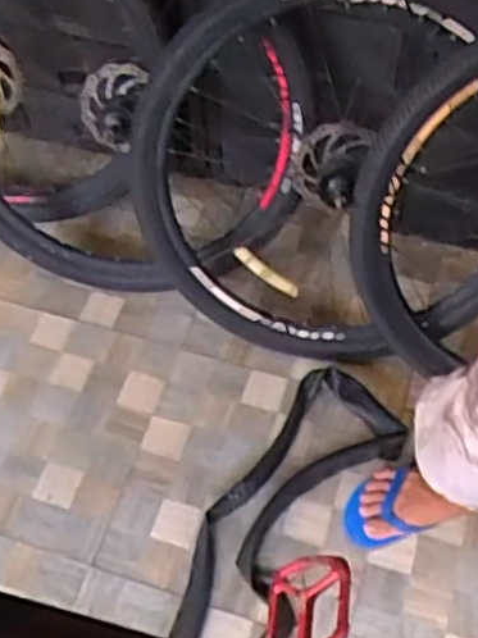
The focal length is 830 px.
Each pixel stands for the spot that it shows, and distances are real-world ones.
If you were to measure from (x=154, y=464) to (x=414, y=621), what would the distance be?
46.2 cm

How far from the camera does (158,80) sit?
1.176m

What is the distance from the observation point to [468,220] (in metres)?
1.323

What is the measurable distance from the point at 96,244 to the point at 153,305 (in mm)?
200

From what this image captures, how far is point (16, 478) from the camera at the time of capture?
4.411 ft

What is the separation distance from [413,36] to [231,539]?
79.7 cm

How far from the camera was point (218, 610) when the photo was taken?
48.13 inches

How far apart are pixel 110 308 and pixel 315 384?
407mm

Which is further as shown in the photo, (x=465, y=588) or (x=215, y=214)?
(x=215, y=214)

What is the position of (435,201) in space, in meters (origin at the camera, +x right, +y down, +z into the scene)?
(0.310, -0.185, 1.308)

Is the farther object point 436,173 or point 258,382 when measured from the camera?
point 258,382

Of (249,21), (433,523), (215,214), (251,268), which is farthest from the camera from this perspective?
(215,214)

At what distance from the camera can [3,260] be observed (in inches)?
61.67

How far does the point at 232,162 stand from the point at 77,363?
1.461 ft

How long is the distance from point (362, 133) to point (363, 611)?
717mm

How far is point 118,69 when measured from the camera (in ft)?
4.321

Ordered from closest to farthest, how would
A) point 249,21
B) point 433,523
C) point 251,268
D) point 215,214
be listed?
1. point 249,21
2. point 433,523
3. point 251,268
4. point 215,214

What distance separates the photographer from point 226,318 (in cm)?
140.2

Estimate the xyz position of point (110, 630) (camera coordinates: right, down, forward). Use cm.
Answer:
(-6.7, 16.4, 43.8)

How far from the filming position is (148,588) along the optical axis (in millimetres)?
1250

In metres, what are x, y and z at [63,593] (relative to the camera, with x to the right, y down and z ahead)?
(-0.270, 0.423, 1.280)

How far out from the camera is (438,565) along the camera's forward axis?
125.3cm

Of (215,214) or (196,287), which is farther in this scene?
(215,214)
